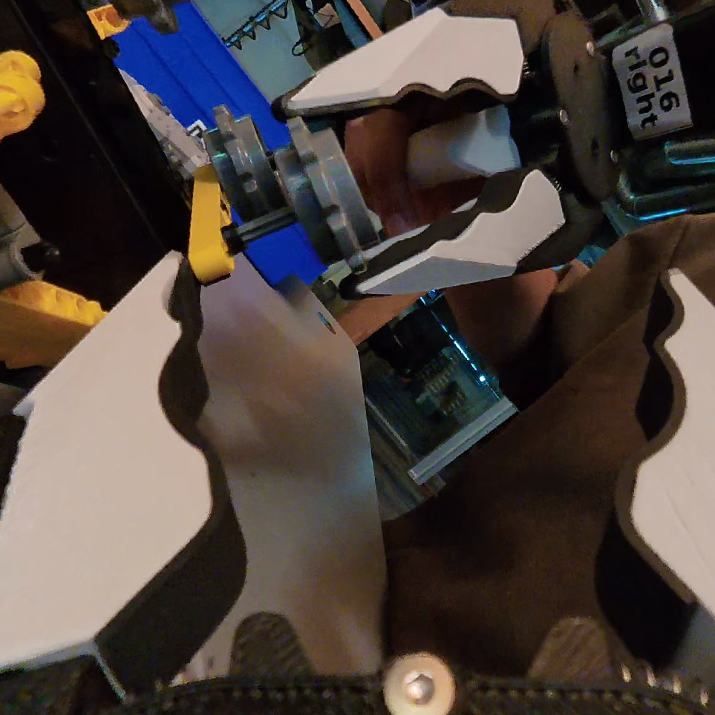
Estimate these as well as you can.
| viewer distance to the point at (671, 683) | 0.068 metres. |
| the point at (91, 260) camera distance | 0.156 metres. |
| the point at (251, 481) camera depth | 0.268 metres. |
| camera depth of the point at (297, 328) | 0.549 metres. |
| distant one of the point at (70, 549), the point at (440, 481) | The point at (440, 481). |
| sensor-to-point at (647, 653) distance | 0.071 metres. |
